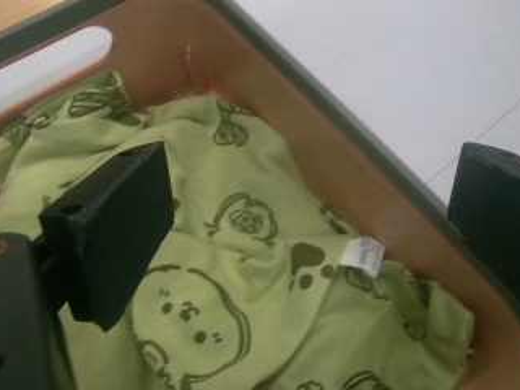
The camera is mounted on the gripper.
The estimated width of the small white label at (363, 254) is 19 mm.
The small white label at (363, 254) and the green cloth at (252, 316) sit about 64 mm from each other.
The camera is separated from the green cloth by 175 mm.
The depth of the small white label at (363, 254) is 181 mm.
